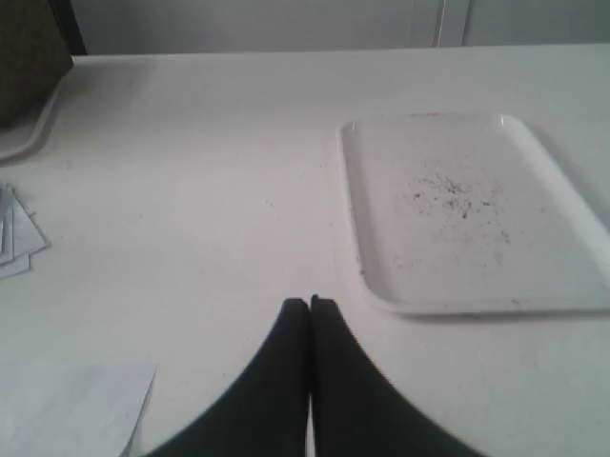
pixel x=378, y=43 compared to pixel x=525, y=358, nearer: pixel x=525, y=358
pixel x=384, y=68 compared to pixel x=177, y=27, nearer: pixel x=384, y=68
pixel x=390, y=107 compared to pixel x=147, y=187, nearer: pixel x=147, y=187
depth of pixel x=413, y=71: 61.1 centimeters
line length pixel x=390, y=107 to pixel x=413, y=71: 10.1 centimeters
